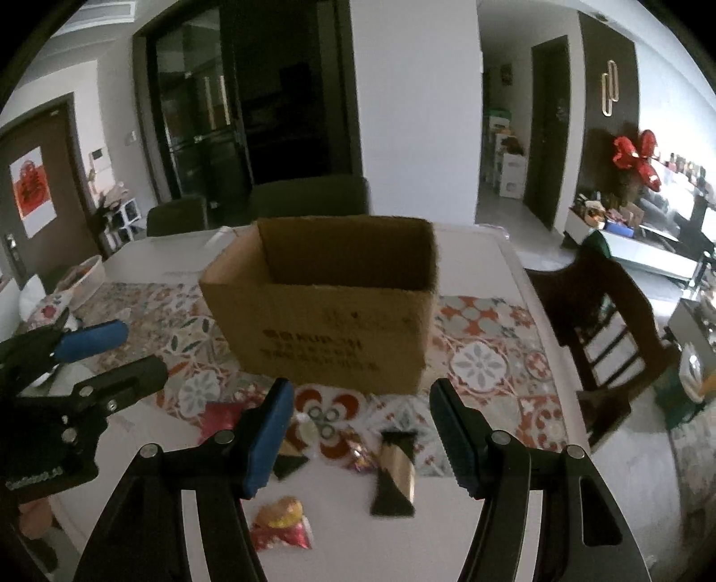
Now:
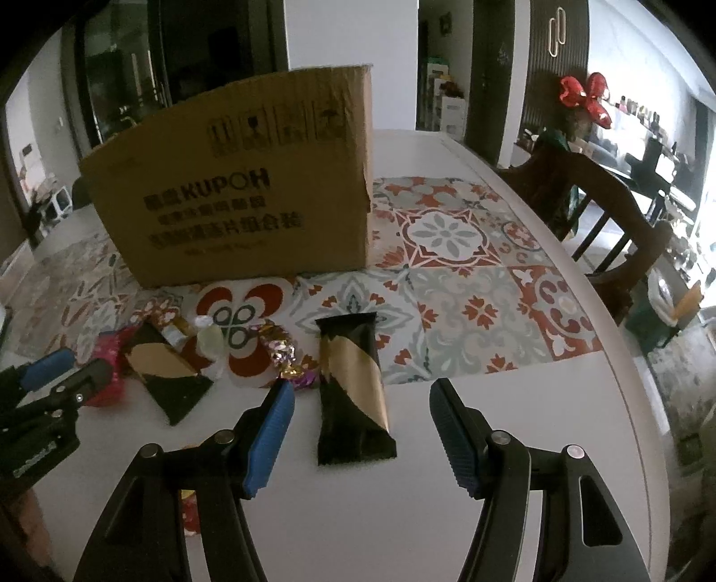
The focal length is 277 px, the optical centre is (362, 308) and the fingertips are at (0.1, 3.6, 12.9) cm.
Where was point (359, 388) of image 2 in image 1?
[400, 477]
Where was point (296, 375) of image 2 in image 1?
[365, 465]
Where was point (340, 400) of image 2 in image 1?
[388, 482]
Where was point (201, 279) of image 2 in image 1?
[296, 378]
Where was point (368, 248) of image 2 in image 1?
[420, 378]
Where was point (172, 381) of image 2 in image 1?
[283, 456]
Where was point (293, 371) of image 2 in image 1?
[364, 463]
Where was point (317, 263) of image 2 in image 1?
[385, 389]
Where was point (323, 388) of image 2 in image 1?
[379, 474]
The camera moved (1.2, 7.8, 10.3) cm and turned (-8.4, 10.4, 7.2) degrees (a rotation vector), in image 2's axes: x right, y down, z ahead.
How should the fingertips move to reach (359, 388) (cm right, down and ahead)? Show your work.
Match in image 1: (400, 477)
Lens distortion: too large to triangulate
Depth ≈ 14.3 cm
Right of the camera = (x - centre x) · depth / focal length = (359 - 362) · 14.3 / 277 = -0.2 cm
Down from the camera = (y - centre y) · depth / focal length = (388 - 308) · 14.3 / 277 = 4.1 cm
From the fingertips = (right, down, depth) - fingertips = (-0.2, 4.1, 14.3) - (0.1, 3.6, 12.9) = (-0.3, 0.5, 1.4) cm
Would the fingertips close on that exact spot? maybe
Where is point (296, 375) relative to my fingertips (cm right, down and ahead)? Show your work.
Match in image 1: (365, 465)
Lens distortion: too large to triangulate
Depth ≈ 15.0 cm
Right of the camera ≈ -3.7 cm
Down from the camera ≈ 3.8 cm
From the fingertips = (right, down, depth) - fingertips = (-3.7, 3.8, 15.0) - (0.1, 3.6, 12.9) = (-3.8, 0.2, 2.1) cm
Would the fingertips close on that exact spot? no
